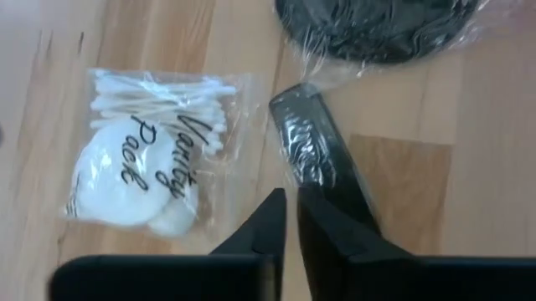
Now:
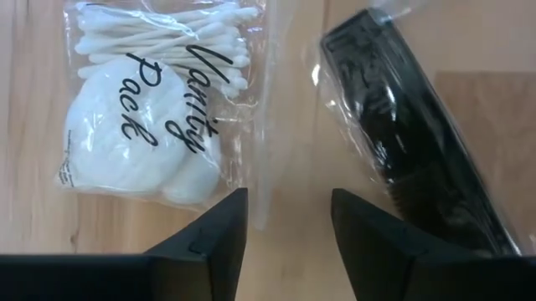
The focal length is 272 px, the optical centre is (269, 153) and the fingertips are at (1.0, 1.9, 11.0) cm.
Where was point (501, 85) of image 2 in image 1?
[395, 147]
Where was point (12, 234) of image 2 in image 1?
[11, 235]
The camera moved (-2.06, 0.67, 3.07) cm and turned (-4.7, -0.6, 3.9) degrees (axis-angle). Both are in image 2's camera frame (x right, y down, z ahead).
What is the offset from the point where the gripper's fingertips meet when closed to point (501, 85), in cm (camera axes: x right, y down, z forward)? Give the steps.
In image 1: (395, 147)
Lens distortion: small
With the camera's turn undone = (395, 147) rotated by (4.7, 0.6, -3.9) degrees = (398, 116)
Disparity in x = 398 - 501 = -103 px
Pixels from centre = 398 - 269 = 129 px
Depth = (focal length * move right - pixels from centre * move ahead) / disparity = (272 * (-2.06) - 129 * 3.07) / (-103) = (-560.32 - 396.03) / (-103) = -956.35 / (-103) = 9.3 cm
Right of the camera = (x - centre x) * depth / focal length = (501 - 269) * 9.3 / 272 = 7.9 cm
Down from the camera = (y - centre y) * depth / focal length = (85 - 153) * 9.3 / 272 = -2.3 cm
From the fingertips = (right, down, depth) - fingertips = (7.9, -2.3, 9.3) - (1.0, 1.9, 11.0) = (6.9, -4.2, -1.7) cm
Between the fingers? no
